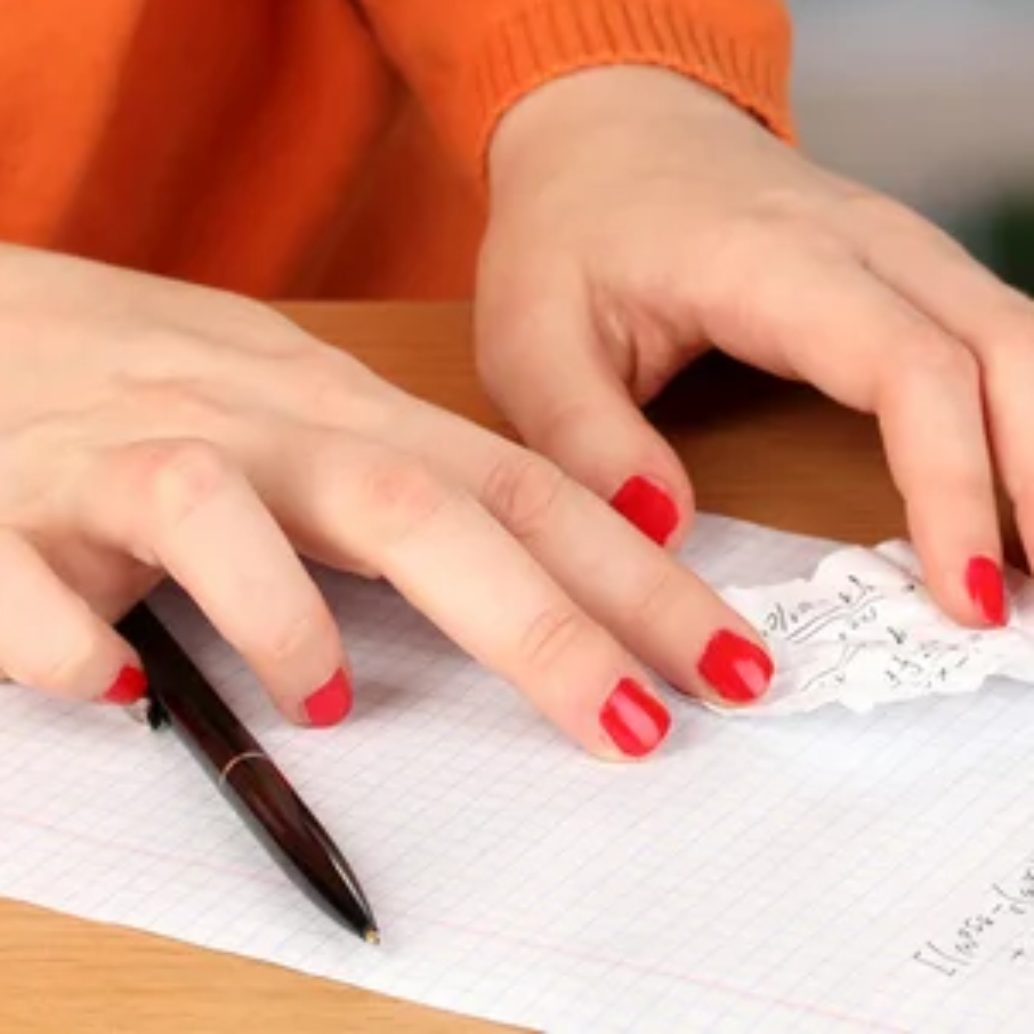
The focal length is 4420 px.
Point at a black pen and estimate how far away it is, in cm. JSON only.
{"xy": [244, 772], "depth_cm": 74.4}
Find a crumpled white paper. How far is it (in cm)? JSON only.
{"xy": [912, 638], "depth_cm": 80.0}
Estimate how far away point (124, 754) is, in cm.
77.2
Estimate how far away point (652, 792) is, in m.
0.752
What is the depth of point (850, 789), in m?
0.751
